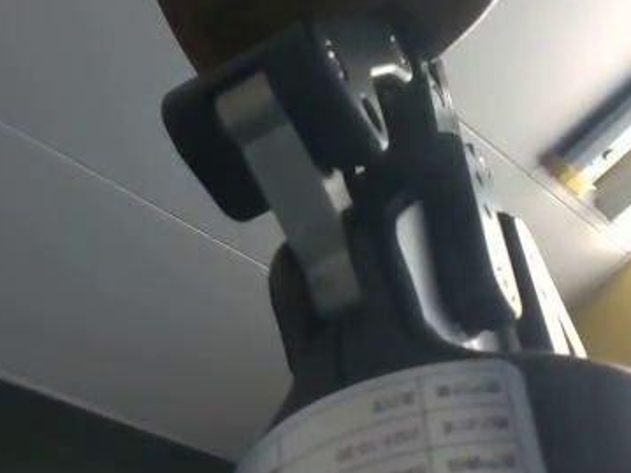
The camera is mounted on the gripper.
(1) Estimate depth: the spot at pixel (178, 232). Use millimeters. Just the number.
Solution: 1774
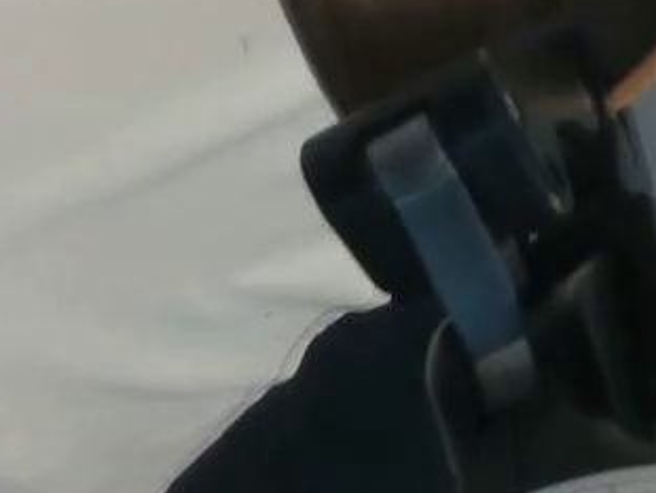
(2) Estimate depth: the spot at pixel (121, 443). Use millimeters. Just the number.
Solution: 934
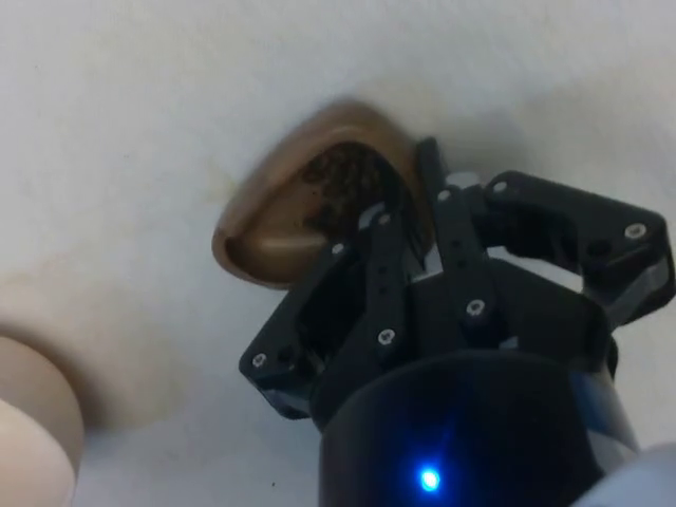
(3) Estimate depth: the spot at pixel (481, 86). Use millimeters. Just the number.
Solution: 243
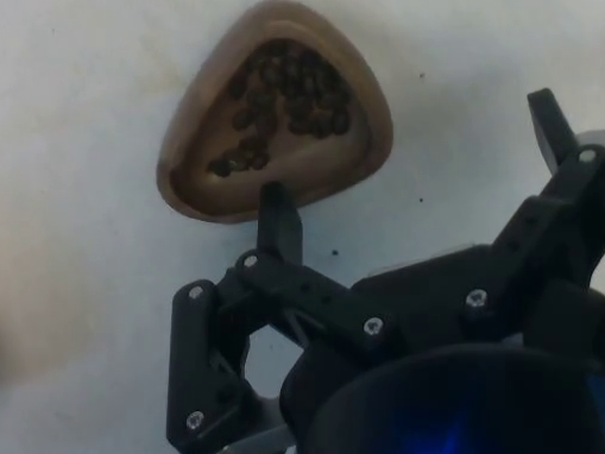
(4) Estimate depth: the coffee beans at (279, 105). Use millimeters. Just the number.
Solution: 285
